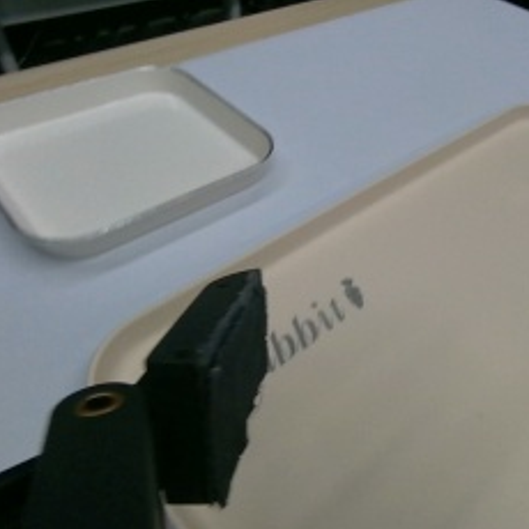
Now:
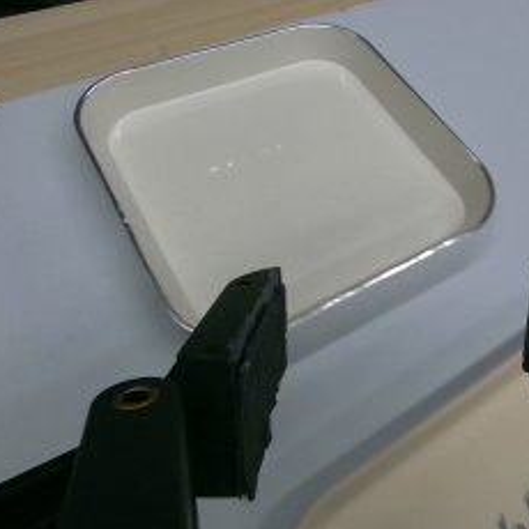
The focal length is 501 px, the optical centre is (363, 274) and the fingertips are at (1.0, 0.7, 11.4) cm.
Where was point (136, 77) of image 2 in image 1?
[3, 108]
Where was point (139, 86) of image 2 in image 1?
[5, 114]
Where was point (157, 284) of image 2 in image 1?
[14, 225]
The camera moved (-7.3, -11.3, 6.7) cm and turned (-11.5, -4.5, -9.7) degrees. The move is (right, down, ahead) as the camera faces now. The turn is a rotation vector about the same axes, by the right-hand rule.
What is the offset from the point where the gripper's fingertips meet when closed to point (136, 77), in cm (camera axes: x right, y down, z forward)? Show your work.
Same point in image 1: (3, 108)
Lens distortion: small
With the camera's turn undone = (3, 108) rotated by (11.5, 4.5, 9.7) degrees = (69, -61)
Disparity in y = -61 - 77 = -138 px
Pixels from centre = -61 - 274 = -335 px
Depth = (focal length × move down - pixels from centre × move ahead) / disparity = (501 × (-11.3) - (-335) × 6.7) / (-138) = (-5661.3 - (-2244.5)) / (-138) = -3416.8 / (-138) = 24.8 cm
Right of the camera ≈ -11.3 cm
Down from the camera ≈ -9.9 cm
From the fingertips = (right, down, depth) - fingertips = (-11.3, -9.9, 24.8) - (1.0, 0.7, 11.4) = (-12.3, -10.6, 13.4) cm
Between the fingers? no
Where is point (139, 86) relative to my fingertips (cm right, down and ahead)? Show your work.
Same point in image 1: (5, 114)
Lens distortion: small
With the camera's turn undone = (5, 114) rotated by (11.5, 4.5, 9.7) degrees = (71, -54)
Disparity in y = -54 - 86 = -140 px
Pixels from centre = -54 - 274 = -328 px
Depth = (focal length × move down - pixels from centre × move ahead) / disparity = (501 × (-11.3) - (-328) × 6.7) / (-140) = (-5661.3 - (-2197.6)) / (-140) = -3463.7 / (-140) = 24.7 cm
Right of the camera ≈ -11.2 cm
Down from the camera ≈ -9.4 cm
From the fingertips = (right, down, depth) - fingertips = (-11.2, -9.4, 24.7) - (1.0, 0.7, 11.4) = (-12.2, -10.1, 13.3) cm
Between the fingers? no
